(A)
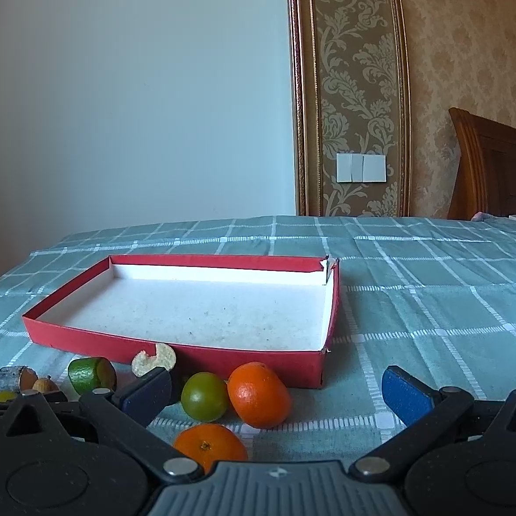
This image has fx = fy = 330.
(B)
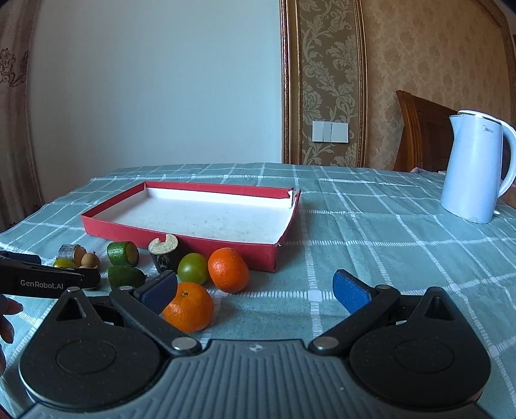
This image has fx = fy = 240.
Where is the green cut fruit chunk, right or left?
left
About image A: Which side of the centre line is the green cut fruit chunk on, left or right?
left
